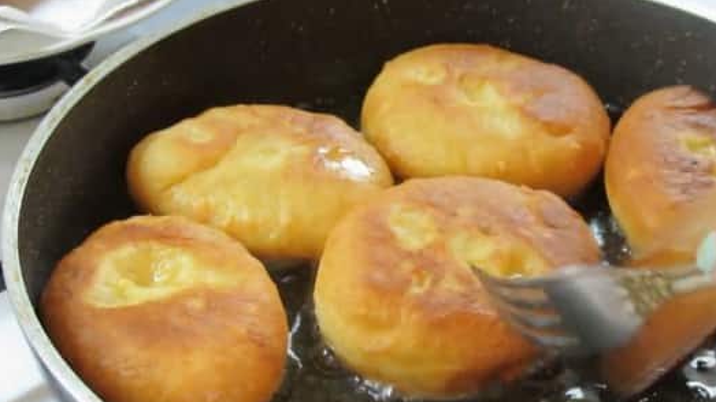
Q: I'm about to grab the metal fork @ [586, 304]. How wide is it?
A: Roughly 1.1 in.
